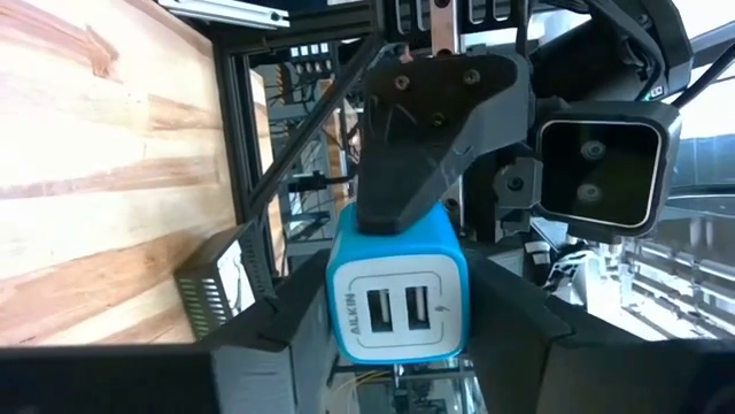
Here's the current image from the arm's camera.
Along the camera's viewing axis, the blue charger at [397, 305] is 9cm out.
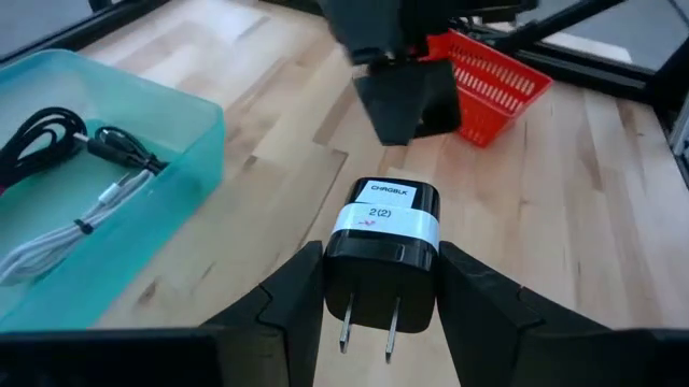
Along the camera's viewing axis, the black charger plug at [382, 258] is 9cm out.
